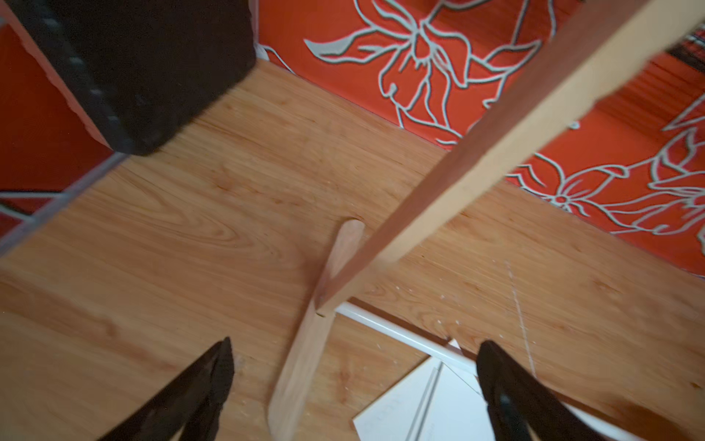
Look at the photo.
**Question:** what depth is point (406, 168) at
(A) 0.441 m
(B) 0.235 m
**Answer:** (A) 0.441 m

**Question:** Find the distance between point (198, 67) and the camera.
(A) 0.542 m
(B) 0.315 m
**Answer:** (B) 0.315 m

**Question:** Which object lies further away from the lens, point (581, 364) or point (303, 86)?
(A) point (303, 86)
(B) point (581, 364)
**Answer:** (A) point (303, 86)

**Question:** What distance is there between point (550, 105) and point (235, 303)?
(A) 0.142 m
(B) 0.535 m
(C) 1.038 m
(D) 0.276 m
**Answer:** (D) 0.276 m

**Question:** Camera distance of point (235, 303)?
(A) 0.468 m
(B) 0.248 m
(C) 0.881 m
**Answer:** (B) 0.248 m

**Question:** I need to know which is nearer the camera, point (193, 258) or point (550, 105).
(A) point (193, 258)
(B) point (550, 105)
**Answer:** (B) point (550, 105)

